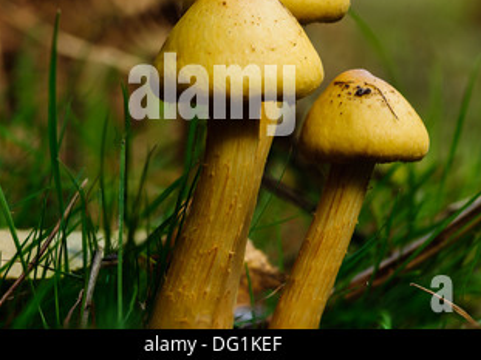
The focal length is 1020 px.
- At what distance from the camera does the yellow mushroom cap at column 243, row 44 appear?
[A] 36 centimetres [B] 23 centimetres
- B
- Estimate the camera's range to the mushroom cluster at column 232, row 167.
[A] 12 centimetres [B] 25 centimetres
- B
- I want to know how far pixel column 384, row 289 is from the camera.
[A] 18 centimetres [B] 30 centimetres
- B
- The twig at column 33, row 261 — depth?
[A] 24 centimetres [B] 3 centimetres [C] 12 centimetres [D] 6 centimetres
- A
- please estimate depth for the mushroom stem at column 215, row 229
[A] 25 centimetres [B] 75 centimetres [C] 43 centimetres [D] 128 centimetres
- A
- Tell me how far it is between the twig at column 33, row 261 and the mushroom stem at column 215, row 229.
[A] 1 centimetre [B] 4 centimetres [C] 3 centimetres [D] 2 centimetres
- B
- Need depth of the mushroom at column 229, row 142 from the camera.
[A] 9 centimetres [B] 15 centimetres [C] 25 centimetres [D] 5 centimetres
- C
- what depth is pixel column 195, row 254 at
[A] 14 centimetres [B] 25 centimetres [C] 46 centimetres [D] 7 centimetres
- B
